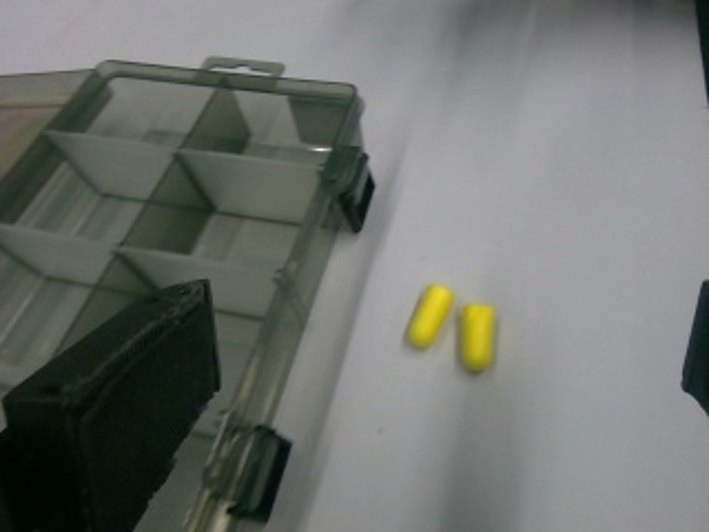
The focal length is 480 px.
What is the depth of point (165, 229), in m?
0.20
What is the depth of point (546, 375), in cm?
18.6
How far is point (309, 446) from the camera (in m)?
0.18
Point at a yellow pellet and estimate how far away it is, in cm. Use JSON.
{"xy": [435, 304], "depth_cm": 18.9}
